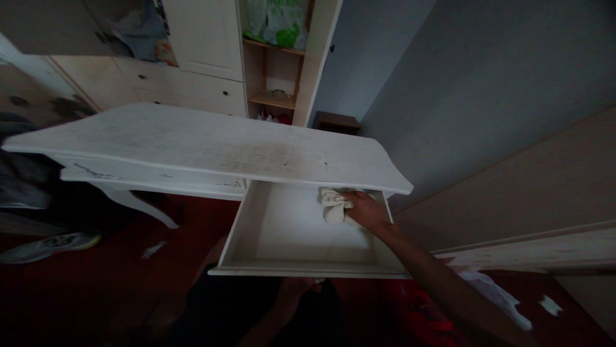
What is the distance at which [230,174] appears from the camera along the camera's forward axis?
378 mm

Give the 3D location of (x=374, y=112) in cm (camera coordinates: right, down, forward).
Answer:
(69.6, -81.2, 149.8)

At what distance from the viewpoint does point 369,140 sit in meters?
0.643

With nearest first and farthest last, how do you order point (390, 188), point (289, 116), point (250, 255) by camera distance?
point (250, 255)
point (390, 188)
point (289, 116)

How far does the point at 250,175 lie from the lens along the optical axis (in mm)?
377

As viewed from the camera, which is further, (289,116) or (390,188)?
(289,116)

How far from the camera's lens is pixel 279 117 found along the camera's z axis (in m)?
1.684

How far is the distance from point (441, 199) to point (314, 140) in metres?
0.672

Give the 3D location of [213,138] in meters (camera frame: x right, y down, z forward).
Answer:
(-0.284, -0.148, 0.465)

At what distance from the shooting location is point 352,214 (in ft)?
1.249

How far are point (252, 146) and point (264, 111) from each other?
139.7 cm

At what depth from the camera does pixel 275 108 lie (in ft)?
5.722

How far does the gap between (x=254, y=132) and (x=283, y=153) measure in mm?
185

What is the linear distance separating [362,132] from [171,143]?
1767 millimetres

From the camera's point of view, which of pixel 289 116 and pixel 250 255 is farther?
pixel 289 116

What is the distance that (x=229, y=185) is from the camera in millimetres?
441

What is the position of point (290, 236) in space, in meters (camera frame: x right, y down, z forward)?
(-0.041, 0.219, 0.399)

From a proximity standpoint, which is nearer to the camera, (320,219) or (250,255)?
(250,255)

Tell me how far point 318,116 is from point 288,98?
17.30 inches

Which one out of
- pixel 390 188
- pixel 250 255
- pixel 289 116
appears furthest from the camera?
pixel 289 116

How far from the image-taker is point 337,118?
1.680m

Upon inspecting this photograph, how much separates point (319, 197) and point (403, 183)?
260mm

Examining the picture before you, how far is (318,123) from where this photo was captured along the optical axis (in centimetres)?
168.4
